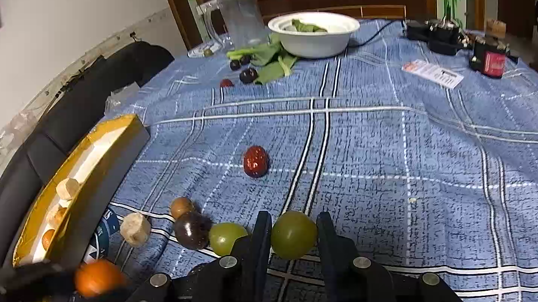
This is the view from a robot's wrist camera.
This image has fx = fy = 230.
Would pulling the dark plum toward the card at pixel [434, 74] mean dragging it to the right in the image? Yes
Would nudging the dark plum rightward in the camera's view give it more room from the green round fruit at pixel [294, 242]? No
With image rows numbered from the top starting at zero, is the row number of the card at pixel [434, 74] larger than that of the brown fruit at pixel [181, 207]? No
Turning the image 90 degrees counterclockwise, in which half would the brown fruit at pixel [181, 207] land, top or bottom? Bottom
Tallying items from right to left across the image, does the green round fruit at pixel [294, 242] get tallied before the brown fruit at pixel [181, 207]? Yes
